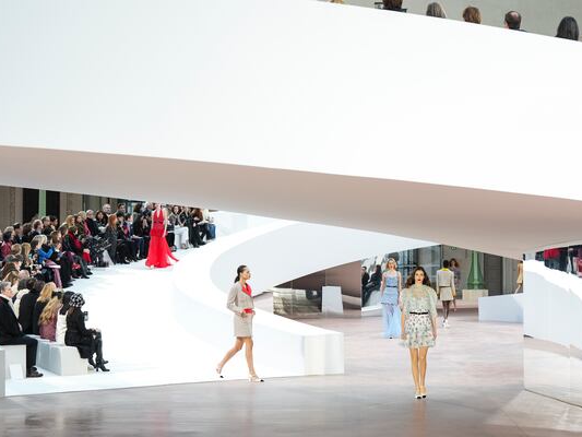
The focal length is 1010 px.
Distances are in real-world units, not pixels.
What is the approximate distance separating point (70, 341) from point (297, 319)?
47.0ft

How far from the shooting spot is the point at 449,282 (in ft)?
85.6

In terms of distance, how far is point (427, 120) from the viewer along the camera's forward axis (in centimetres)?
791

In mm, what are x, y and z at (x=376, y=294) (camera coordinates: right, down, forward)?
(2658, 2369, 31376)

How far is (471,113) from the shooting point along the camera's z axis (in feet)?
26.1

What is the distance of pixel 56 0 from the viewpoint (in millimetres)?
7370

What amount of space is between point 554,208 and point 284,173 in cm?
250

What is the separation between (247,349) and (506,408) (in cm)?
396

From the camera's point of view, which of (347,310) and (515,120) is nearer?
(515,120)

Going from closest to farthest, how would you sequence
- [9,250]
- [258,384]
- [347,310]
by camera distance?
[258,384] < [9,250] < [347,310]

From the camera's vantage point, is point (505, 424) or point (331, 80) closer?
point (331, 80)

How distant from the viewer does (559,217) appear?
9.45 m

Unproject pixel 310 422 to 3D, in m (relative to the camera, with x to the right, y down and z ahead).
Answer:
(0.21, 2.14, 10.58)

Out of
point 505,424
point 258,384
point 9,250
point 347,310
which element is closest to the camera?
point 505,424

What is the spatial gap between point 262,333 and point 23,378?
153 inches

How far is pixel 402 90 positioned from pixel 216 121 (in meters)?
1.48

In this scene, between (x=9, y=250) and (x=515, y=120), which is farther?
(x=9, y=250)

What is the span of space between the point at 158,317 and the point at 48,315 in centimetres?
428

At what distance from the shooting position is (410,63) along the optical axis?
7.81 metres

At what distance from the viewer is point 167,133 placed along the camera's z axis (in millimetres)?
7489

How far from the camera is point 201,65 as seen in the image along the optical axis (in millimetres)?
7536

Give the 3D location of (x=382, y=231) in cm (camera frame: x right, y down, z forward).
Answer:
(125, 17, 1375)

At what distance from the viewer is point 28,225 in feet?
68.2
